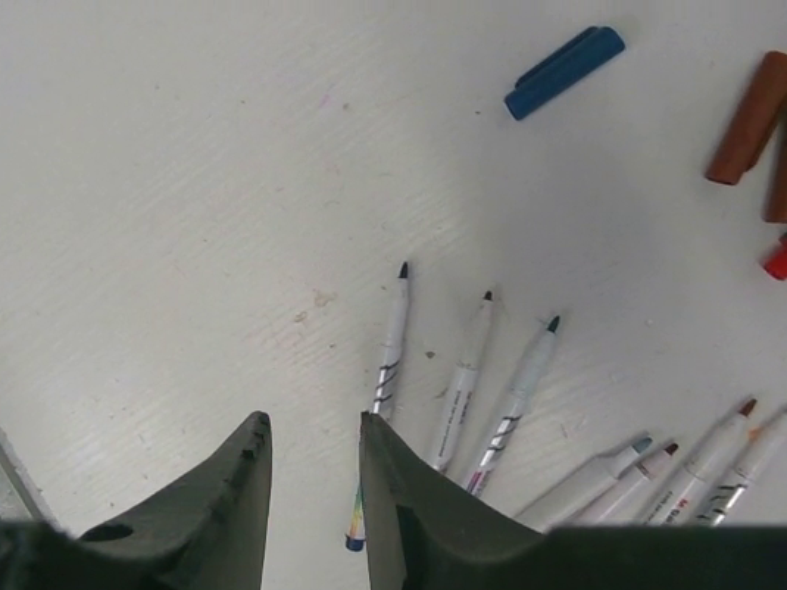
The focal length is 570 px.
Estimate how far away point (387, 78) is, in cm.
23.2
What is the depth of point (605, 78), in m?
0.212
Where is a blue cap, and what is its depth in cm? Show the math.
Position in the image: (595, 44)
Opposite edges: (551, 54), (572, 85)
Size in the image = sqrt((572 - 551)^2 + (85 - 54)^2) = 37 px
True size: about 1.4 cm
Distance from the camera = focal length * true size / size in the image = 570 * 1.4 / 37 = 21.6 cm
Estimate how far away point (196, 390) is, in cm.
28.4
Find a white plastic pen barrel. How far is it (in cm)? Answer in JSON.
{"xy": [599, 474], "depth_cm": 23.5}
